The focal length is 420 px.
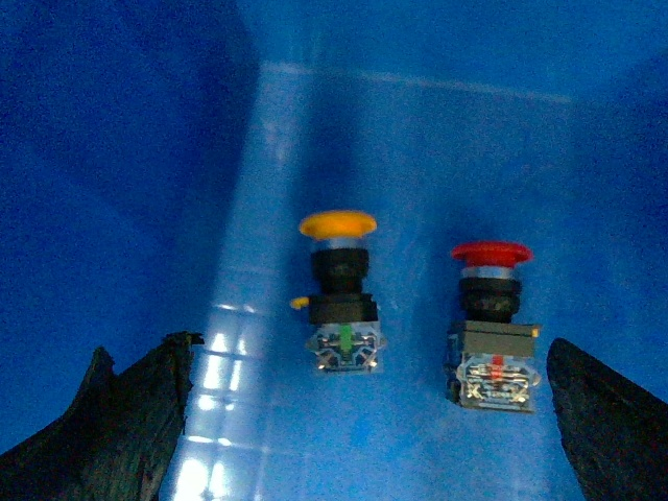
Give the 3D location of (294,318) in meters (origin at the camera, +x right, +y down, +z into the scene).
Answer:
(-0.023, 0.036, 0.238)

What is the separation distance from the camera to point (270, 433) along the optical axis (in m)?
0.219

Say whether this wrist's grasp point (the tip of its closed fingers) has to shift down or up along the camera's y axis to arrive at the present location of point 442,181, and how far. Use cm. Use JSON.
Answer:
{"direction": "up", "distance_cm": 7.0}

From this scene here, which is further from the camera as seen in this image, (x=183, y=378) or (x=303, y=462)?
(x=303, y=462)

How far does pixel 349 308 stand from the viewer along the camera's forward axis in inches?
8.62

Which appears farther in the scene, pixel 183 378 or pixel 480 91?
pixel 480 91

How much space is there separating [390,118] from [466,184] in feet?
0.220

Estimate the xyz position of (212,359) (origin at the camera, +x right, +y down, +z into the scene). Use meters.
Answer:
(-0.068, 0.058, 0.231)

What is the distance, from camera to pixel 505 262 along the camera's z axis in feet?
0.733

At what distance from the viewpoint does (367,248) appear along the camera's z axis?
0.249m

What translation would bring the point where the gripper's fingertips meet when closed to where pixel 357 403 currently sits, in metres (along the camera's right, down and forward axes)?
(0.004, 0.057, 0.122)

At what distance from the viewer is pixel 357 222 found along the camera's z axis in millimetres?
233

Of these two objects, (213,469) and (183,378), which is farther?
(213,469)

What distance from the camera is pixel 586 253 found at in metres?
0.250

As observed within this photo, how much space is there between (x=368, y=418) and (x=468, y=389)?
5.4 centimetres

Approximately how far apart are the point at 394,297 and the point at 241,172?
4.94 inches

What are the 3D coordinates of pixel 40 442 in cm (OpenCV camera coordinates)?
(-4.6, 2.9, 6.4)

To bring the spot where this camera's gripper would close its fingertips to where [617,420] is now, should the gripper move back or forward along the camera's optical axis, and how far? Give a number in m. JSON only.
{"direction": "back", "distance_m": 0.023}

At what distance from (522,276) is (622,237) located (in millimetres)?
71

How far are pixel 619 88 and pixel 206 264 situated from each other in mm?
282

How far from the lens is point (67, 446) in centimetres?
6.4

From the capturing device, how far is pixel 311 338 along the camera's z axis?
0.226 m

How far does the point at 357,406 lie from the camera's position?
0.222m

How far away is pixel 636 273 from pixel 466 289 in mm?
109

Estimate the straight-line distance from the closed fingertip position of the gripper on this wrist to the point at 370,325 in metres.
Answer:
0.119
